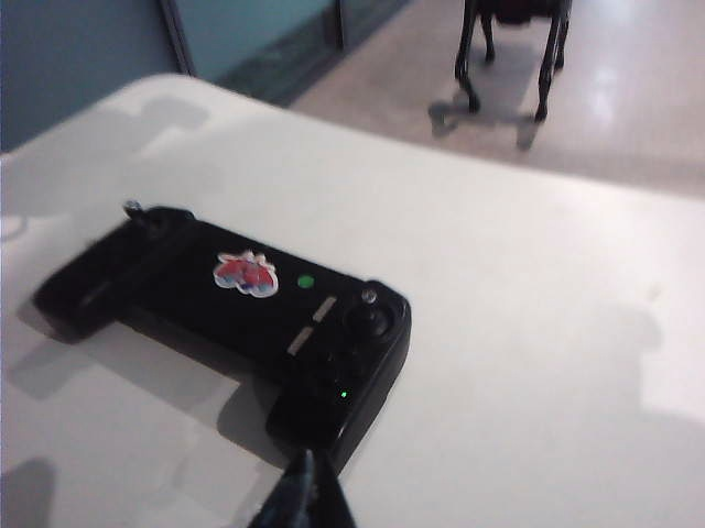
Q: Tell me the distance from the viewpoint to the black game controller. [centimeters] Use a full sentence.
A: Relative to the camera, the black game controller sits at a depth of 26.3 cm.
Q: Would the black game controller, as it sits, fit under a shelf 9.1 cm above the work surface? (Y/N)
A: Y
